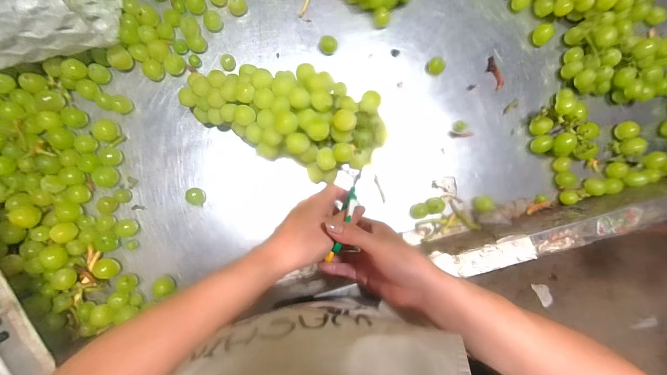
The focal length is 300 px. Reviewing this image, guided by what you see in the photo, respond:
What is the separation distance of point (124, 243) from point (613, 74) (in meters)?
0.72

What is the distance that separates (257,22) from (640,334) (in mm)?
1846

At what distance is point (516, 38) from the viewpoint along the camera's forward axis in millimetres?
456

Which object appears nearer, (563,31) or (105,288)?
(105,288)

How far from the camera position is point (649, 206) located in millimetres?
395

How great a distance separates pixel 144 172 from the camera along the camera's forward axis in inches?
16.41

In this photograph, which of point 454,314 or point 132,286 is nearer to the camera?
point 454,314

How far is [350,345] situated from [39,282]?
0.44 metres

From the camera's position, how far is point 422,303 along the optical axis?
11.33 inches

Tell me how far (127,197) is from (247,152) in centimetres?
17.1

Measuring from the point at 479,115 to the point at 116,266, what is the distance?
1.858 ft

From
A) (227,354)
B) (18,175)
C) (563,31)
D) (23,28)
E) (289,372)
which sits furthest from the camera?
(563,31)

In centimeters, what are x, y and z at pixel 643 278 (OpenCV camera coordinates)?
(145.2, 42.8, 141.8)

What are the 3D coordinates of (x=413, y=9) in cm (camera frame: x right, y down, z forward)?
(12.1, -27.1, 46.1)

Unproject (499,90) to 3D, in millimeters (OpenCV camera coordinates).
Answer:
(254, -149, 464)

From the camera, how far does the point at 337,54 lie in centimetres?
45.3

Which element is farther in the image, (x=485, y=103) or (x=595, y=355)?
(x=485, y=103)

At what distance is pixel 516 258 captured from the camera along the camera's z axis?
0.38 meters

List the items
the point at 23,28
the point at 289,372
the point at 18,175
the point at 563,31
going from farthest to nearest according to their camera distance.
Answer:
the point at 563,31, the point at 18,175, the point at 23,28, the point at 289,372

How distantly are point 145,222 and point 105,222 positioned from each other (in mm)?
46

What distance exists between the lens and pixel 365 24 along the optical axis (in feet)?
1.50

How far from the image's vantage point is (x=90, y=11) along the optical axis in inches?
15.02

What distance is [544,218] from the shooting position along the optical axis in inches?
16.81
